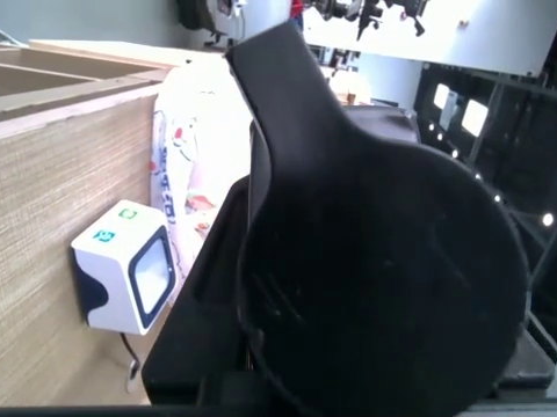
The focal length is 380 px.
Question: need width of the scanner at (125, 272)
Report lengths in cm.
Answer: 11 centimetres

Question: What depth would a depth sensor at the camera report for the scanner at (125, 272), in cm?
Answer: 36 centimetres

